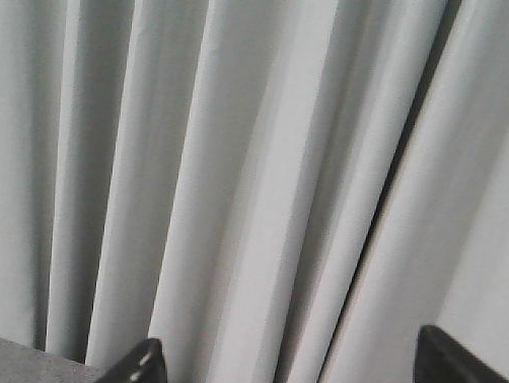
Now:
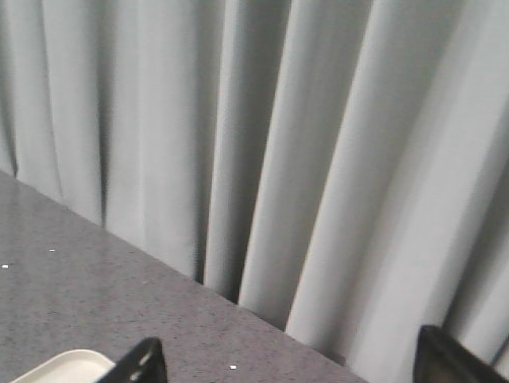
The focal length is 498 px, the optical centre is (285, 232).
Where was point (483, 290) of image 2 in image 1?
[309, 303]
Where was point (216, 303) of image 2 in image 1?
[61, 365]
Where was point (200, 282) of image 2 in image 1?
[41, 350]
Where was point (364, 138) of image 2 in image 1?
[198, 185]
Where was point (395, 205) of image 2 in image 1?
[231, 243]
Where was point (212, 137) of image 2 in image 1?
[49, 200]
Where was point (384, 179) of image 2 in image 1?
[219, 221]
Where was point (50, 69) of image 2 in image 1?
out of view
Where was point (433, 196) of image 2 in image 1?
[260, 228]
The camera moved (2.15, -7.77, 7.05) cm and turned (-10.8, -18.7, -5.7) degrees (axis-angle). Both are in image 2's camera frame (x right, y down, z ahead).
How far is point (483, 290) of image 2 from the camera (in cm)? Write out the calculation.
Match in image 1: (309, 303)
Lens distortion: small
Without the rotation = (309, 303) rotated by (10.8, 18.7, 5.7) degrees = (477, 220)
Shift in y = 220 - 290 = -70 px
Pixels from centre = 220 - 232 = -12 px
Depth = (focal length * move down - pixels from centre * move ahead) / shift = (498 * (-7.77) - (-12) * 7.05) / (-70) = (-3869.46 - (-84.6)) / (-70) = -3784.86 / (-70) = 54.1 cm
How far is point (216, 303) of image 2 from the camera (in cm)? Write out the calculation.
Match in image 1: (61, 365)
Lens distortion: small
Without the rotation = (61, 365) rotated by (10.8, 18.7, 5.7) degrees = (234, 248)
Shift in y = 248 - 303 = -55 px
Pixels from centre = 248 - 232 = 16 px
Depth = (focal length * move down - pixels from centre * move ahead) / shift = (498 * (-7.77) - 16 * 7.05) / (-55) = (-3869.46 - 112.8) / (-55) = -3982.26 / (-55) = 72.4 cm
